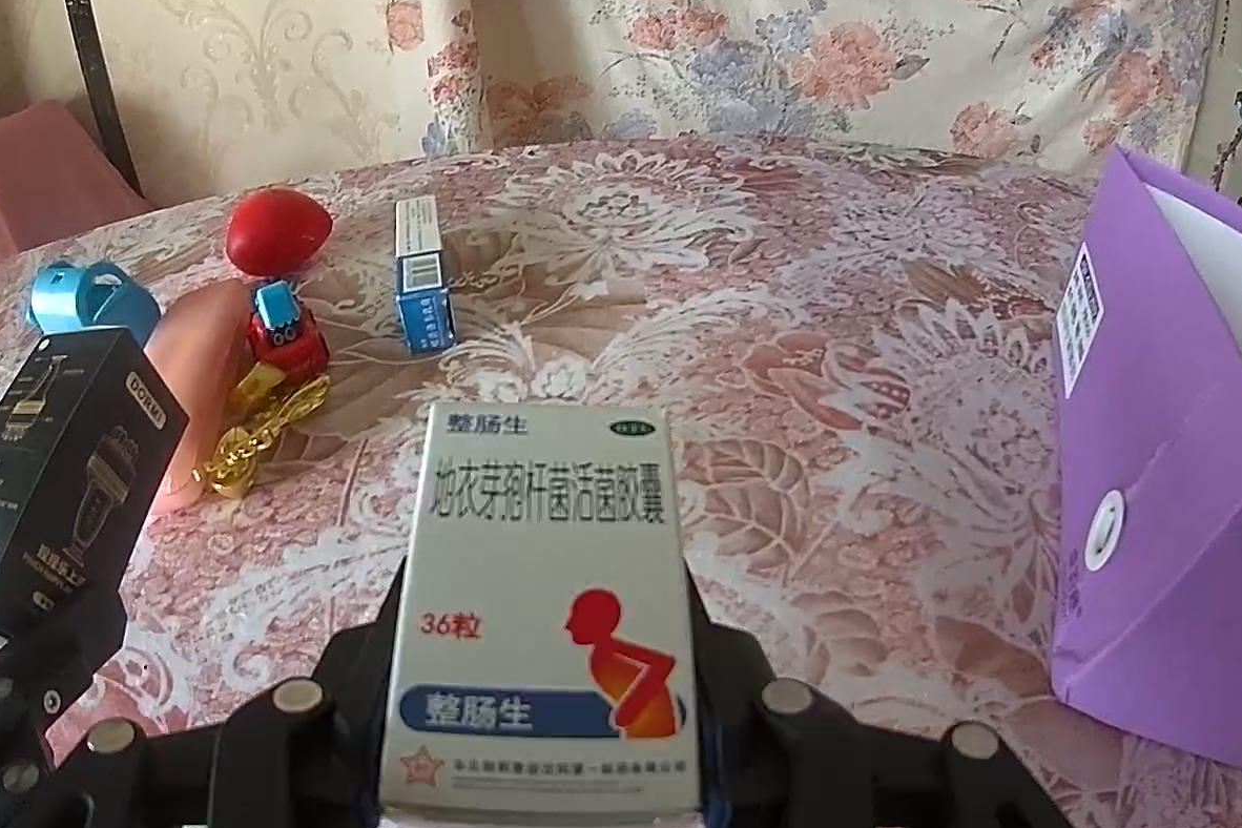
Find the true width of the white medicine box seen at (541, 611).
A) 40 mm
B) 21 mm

A

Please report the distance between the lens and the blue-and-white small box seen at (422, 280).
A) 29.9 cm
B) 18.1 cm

A

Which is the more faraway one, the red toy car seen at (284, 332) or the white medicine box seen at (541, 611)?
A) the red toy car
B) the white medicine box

A

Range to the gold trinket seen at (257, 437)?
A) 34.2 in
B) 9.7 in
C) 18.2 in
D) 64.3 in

B

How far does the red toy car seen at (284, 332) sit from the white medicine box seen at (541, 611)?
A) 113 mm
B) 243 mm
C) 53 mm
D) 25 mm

B

